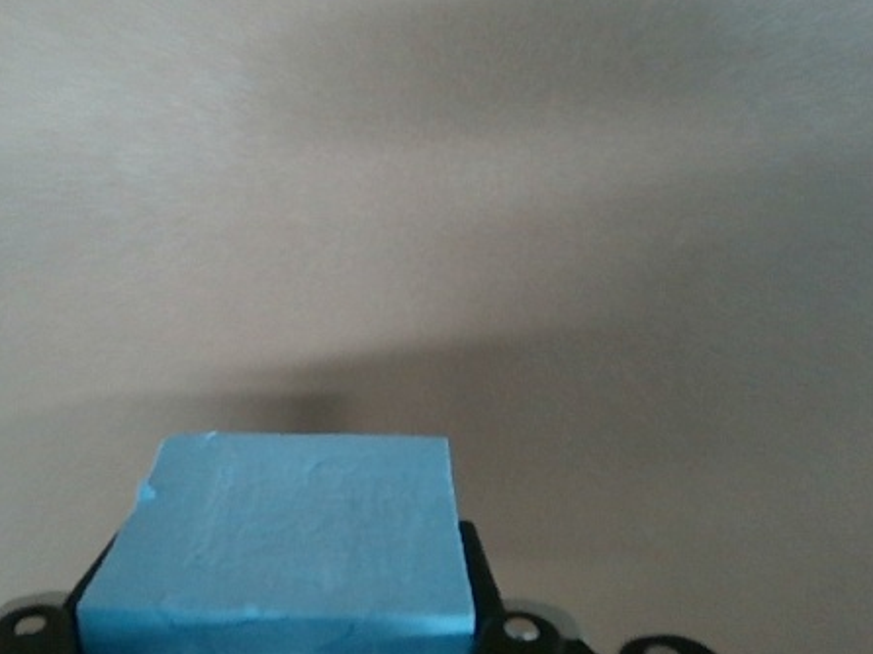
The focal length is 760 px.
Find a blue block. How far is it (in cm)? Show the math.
Location: (276, 611)
Edges: (83, 596), (470, 596)
Apparent size = 470 - 83 = 387 px
Physical size ≈ 6.0 cm
Distance = focal length × physical size / apparent size = 760 × 6.0 / 387 = 11.8 cm
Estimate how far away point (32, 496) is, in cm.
21.2
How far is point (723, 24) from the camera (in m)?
0.169
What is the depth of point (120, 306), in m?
0.196
